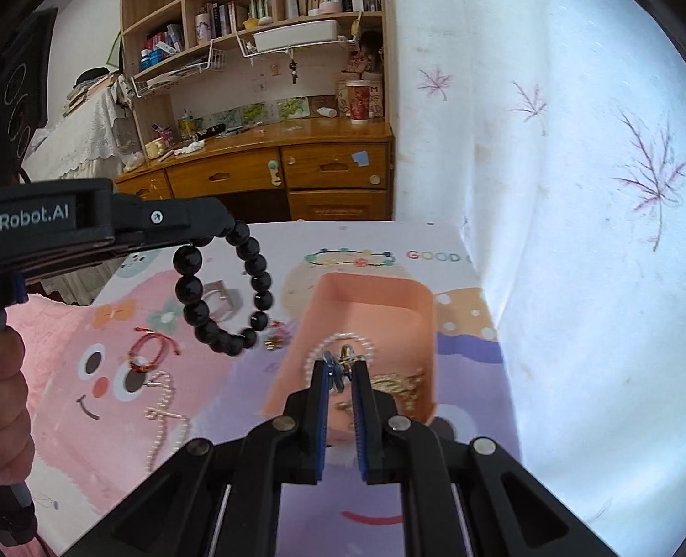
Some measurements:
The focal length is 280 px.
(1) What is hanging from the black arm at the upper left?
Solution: A black bead bracelet
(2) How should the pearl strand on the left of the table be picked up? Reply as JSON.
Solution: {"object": "pearl strand", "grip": "gentle pinch", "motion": "lift slowly", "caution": "avoid pulling or snagging the string"}
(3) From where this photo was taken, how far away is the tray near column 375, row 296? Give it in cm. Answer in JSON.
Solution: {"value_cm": 32.6}
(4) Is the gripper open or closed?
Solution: Nearly closed, gripping a small item
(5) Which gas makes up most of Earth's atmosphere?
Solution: Nitrogen
